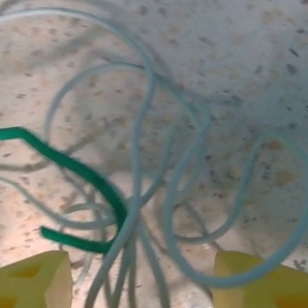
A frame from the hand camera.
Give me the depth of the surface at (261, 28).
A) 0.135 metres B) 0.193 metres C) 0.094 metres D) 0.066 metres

C

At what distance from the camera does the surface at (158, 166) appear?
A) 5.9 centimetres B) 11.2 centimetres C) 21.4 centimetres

B

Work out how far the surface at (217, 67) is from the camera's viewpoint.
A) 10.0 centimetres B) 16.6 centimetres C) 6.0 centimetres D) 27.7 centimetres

A

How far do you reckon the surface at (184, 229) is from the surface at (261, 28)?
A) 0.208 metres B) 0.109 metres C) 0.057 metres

C

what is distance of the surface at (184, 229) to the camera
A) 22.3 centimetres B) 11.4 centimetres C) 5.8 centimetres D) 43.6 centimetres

B

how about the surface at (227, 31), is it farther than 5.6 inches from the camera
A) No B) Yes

A

